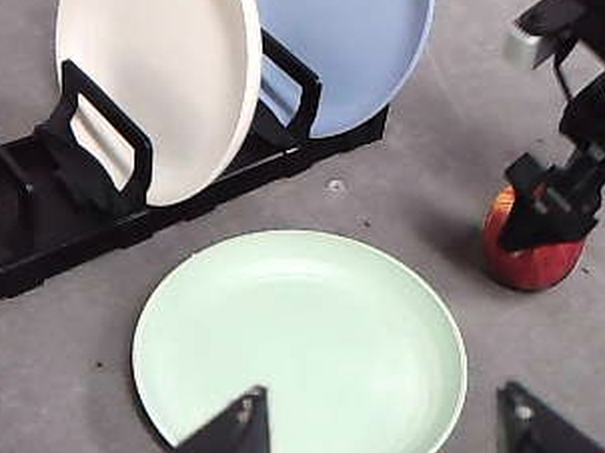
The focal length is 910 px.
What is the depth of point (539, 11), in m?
0.511
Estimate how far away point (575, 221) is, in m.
0.574
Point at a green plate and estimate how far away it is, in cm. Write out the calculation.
Position in the image: (311, 315)
Endpoints: (159, 285), (445, 437)
Apparent span = √((445 − 159)² + (437 − 285)²) = 324 px
True span ≈ 19.9 cm
Depth = focal length × true span / apparent span = 910 × 19.9 / 324 = 55.9 cm
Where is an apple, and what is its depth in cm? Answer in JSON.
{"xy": [533, 269], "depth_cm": 62.0}
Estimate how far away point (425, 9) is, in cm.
64.5
